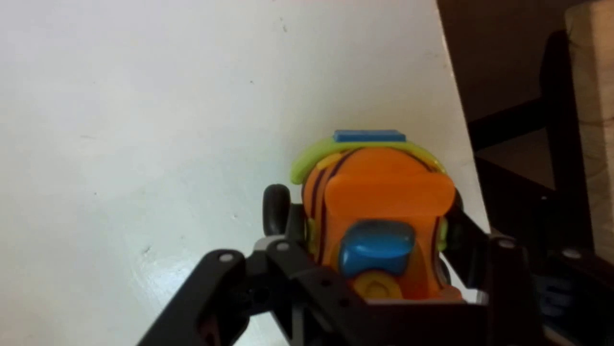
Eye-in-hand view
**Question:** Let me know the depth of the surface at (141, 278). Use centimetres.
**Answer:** 22

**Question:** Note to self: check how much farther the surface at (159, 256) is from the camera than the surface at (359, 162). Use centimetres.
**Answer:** 7

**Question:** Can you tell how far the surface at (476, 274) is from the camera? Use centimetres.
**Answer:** 13

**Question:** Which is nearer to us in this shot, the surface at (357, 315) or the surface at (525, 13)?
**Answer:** surface at (357, 315)

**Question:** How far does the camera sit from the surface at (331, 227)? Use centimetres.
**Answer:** 14

